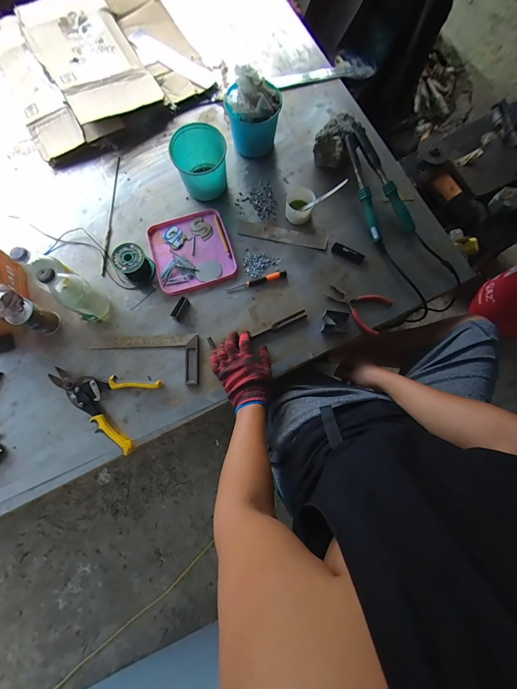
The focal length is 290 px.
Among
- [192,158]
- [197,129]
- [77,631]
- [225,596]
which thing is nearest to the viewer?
[225,596]

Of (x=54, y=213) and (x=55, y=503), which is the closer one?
(x=54, y=213)

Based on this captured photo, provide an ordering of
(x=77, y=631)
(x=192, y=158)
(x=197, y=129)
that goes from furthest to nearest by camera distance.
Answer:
(x=77, y=631), (x=192, y=158), (x=197, y=129)

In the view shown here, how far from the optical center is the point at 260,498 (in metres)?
0.395

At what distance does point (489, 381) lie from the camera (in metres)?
0.622

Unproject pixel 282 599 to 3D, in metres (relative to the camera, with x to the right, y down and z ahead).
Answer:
(0.015, 0.167, 0.190)

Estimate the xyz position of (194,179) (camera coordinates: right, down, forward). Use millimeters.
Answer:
(-143, -369, 653)

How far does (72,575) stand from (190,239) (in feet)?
4.779

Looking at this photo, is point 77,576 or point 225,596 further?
point 77,576

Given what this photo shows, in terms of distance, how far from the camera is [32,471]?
601mm

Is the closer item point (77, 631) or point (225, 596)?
point (225, 596)

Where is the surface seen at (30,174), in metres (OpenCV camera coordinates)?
(-0.588, -0.438, 0.751)

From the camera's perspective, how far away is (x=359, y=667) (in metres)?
0.137

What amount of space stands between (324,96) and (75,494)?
1729 millimetres

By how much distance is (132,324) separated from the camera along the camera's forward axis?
667 mm

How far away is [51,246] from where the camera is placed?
0.704 meters

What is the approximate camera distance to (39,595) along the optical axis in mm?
1211

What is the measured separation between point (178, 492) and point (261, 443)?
39.26 inches

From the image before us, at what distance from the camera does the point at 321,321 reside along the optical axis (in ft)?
2.182

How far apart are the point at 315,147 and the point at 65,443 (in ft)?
2.931

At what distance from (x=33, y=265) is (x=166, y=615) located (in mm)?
1402

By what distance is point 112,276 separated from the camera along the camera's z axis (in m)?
0.688

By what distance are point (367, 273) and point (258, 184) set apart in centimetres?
35.5
